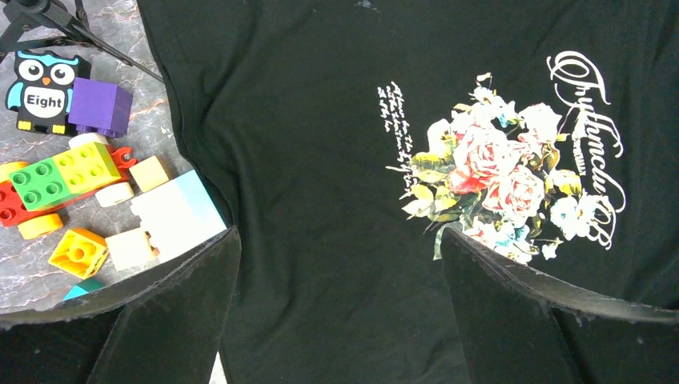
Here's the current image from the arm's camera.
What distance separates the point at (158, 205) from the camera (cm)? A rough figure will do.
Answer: About 29 cm.
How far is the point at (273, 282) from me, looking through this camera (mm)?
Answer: About 336 mm.
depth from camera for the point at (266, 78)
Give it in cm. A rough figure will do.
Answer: About 34 cm.
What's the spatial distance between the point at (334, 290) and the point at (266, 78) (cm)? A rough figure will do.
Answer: About 22 cm.
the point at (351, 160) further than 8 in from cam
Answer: Yes.
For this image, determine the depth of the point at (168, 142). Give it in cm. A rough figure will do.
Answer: About 32 cm.
